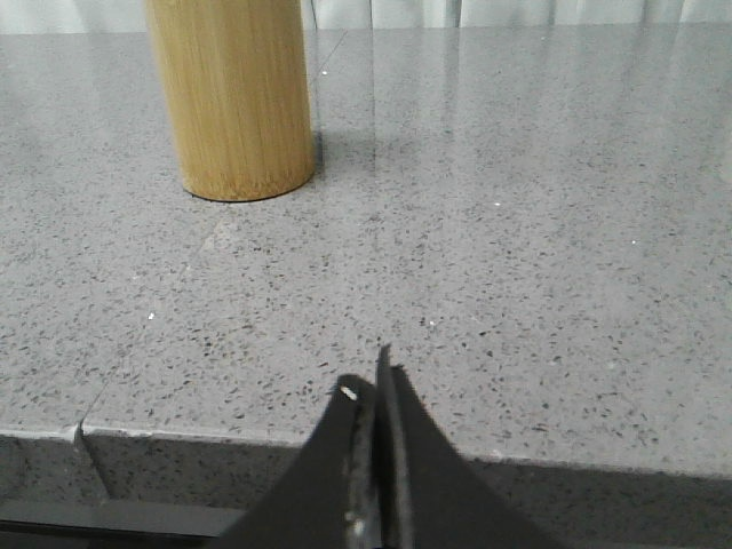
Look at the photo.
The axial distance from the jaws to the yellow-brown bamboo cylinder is 19.5 cm.
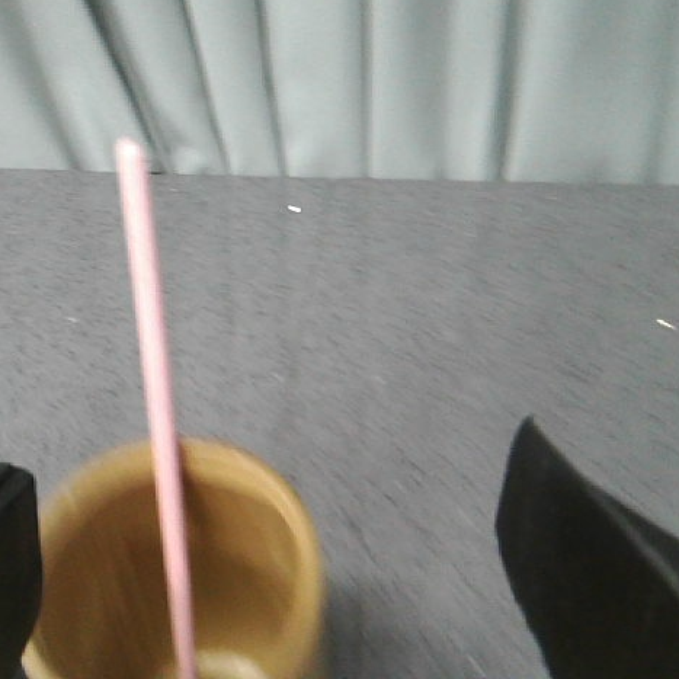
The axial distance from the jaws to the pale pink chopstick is 6.1 cm.
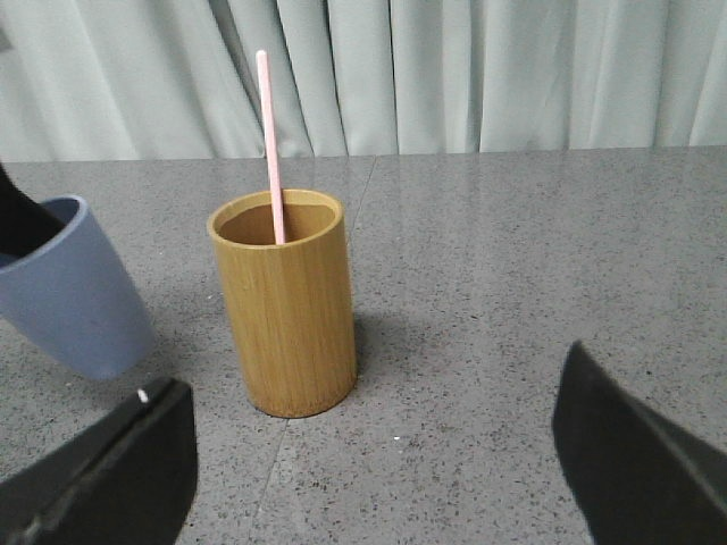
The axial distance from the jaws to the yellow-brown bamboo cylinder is 19.3 cm.
